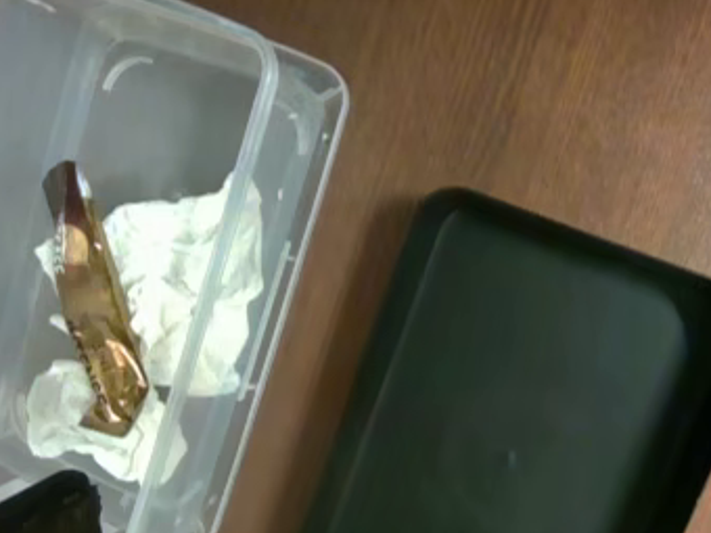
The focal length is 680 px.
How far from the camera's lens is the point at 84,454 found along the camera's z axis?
1.521 ft

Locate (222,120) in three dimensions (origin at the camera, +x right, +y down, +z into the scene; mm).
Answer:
(-82, -92, 434)

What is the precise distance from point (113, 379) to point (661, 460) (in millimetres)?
310

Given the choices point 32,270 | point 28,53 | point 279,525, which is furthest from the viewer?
point 32,270

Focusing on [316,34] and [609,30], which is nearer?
[609,30]

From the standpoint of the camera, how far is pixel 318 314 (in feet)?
1.389

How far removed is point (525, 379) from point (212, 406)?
0.188m

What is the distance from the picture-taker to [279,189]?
0.396 metres

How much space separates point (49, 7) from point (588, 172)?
32.2 centimetres

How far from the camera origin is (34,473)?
1.565 ft

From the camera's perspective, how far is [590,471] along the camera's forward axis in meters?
0.372

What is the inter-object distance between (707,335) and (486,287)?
0.402 ft

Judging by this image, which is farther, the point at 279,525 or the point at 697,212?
the point at 279,525

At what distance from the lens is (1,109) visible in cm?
40.6

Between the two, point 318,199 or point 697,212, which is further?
point 318,199

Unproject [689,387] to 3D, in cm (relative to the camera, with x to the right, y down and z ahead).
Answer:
(18.2, 6.6, 35.3)

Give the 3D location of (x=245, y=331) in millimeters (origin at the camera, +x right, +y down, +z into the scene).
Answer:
(-66, 39, 423)

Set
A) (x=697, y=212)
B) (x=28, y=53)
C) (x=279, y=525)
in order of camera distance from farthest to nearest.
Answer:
(x=279, y=525) > (x=28, y=53) > (x=697, y=212)

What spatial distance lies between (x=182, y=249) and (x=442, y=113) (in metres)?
0.177

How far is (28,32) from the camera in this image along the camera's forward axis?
40.1 cm

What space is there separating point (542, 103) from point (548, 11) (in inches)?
2.04

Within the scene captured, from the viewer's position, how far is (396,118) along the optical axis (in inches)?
15.88

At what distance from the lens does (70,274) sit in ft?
1.366
